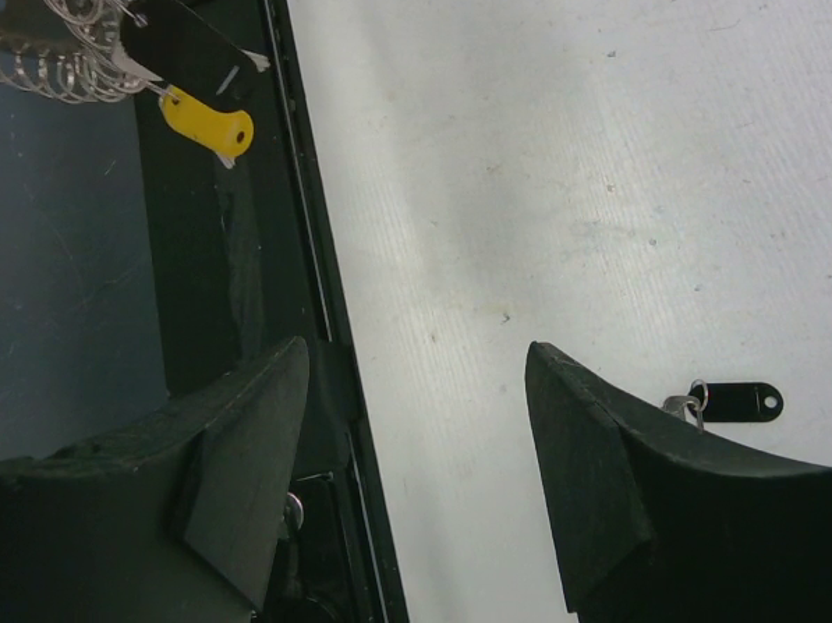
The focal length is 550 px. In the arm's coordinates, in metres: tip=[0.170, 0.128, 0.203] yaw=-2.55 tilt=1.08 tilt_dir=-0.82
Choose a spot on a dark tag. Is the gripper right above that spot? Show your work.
Dark tag: pixel (733, 403)
Going straight down, the gripper lands at: (513, 375)
Gap right in the picture ≈ 0.124 m
Gap up in the picture ≈ -0.017 m
Picture right, in the arm's axes = (cos(yaw), sin(yaw)) = (cos(-2.55), sin(-2.55)) = (-0.830, -0.558)
Picture up, in the arm's axes = (-sin(yaw), cos(yaw)) = (0.558, -0.830)
Move = gap right × picture right + gap up × picture up = 0.124 × (-0.830, -0.558) + (-0.017) × (0.558, -0.830) = (-0.112, -0.055) m
Goal = tip + move = (0.170, 0.128) + (-0.112, -0.055) = (0.058, 0.073) m
Length of the move = √((-0.112)² + (-0.055)²) = 0.125 m
Lined up (within 0.02 m)? 0.125 ≥ 0.02, so no
